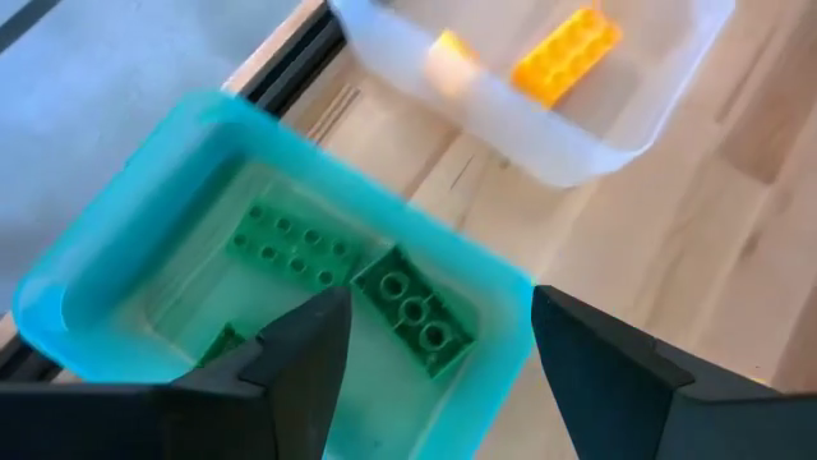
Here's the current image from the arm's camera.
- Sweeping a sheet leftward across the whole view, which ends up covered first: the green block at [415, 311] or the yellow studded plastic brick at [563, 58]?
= the yellow studded plastic brick
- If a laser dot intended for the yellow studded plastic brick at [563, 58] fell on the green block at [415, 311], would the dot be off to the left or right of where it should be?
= left
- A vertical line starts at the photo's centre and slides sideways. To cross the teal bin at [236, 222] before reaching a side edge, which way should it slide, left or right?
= left
